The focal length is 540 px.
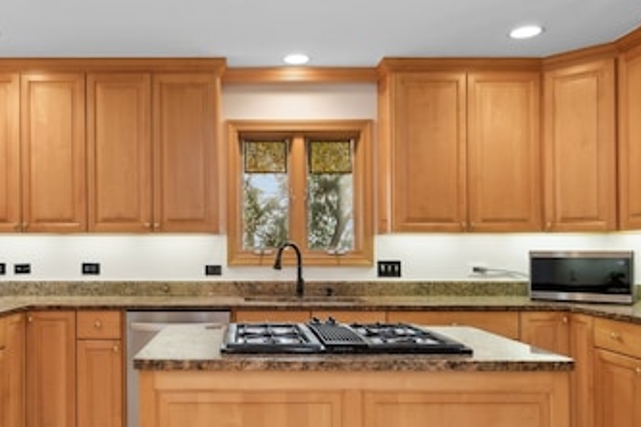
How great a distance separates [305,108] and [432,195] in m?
1.11

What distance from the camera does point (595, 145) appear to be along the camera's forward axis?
3857 mm

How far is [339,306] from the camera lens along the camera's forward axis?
3334mm

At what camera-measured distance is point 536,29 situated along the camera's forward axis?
3511mm

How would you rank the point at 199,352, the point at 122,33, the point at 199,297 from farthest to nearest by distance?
the point at 199,297 → the point at 122,33 → the point at 199,352

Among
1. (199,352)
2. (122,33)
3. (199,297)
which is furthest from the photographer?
(199,297)

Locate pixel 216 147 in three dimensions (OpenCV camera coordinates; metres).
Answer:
(-0.73, -0.45, 3.64)

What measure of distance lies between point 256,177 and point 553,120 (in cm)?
206

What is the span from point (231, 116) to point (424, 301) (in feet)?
6.16

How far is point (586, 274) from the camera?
3.69 m

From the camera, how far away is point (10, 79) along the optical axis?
3418 mm

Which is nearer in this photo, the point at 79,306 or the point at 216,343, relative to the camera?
the point at 216,343

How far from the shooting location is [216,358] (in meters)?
1.55

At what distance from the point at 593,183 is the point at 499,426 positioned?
104 inches

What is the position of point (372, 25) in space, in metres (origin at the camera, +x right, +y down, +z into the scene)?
(0.28, -1.09, 3.27)

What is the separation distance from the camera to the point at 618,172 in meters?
3.81

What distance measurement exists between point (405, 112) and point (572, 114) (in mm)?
1073

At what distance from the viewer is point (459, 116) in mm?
3940

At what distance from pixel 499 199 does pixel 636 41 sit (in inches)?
47.0

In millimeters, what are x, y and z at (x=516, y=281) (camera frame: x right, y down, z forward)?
(1342, 490, 4081)

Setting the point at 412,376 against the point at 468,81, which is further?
the point at 468,81

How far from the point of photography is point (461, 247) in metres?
4.16

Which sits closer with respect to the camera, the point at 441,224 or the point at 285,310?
the point at 285,310
